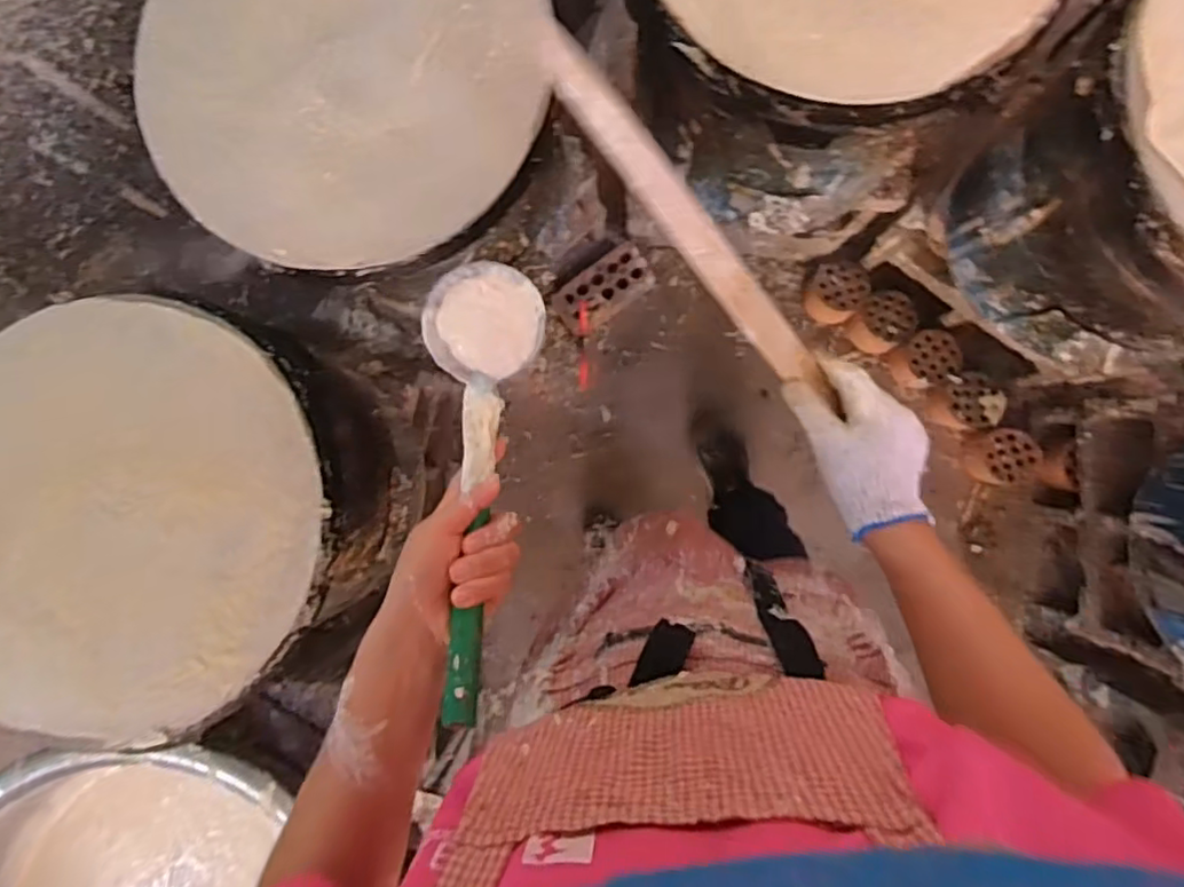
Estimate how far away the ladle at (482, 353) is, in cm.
49.3
